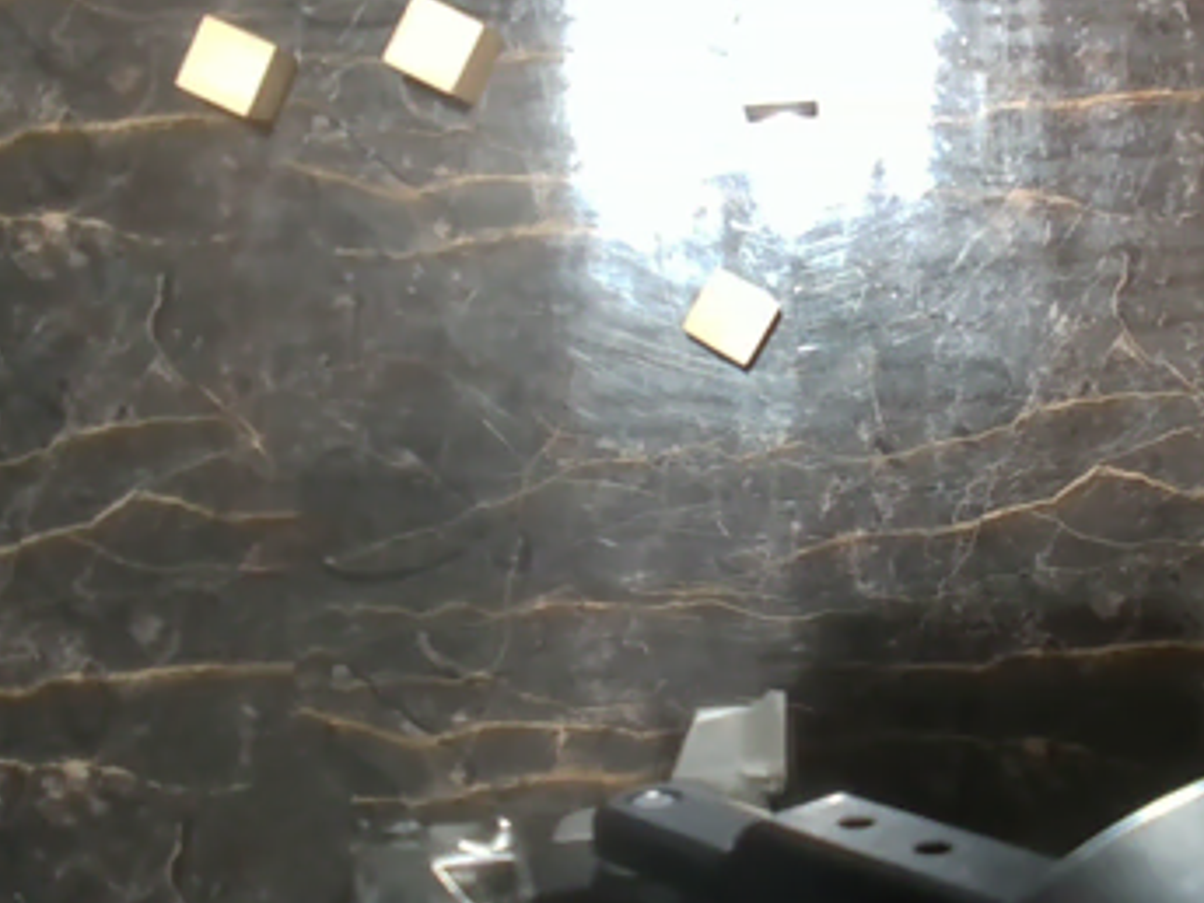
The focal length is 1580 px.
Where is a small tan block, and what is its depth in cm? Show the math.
Location: (446, 47)
Endpoints: (399, 26), (492, 73)
Apparent span = sqrt((492 - 399)**2 + (73 - 26)**2) = 104 px
Real span ~ 2.6 cm
Distance = focal length * real span / apparent span = 1580 * 2.6 / 104 = 39.5 cm
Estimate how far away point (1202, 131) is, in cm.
42.1
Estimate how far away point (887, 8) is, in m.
0.421
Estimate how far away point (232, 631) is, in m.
0.427
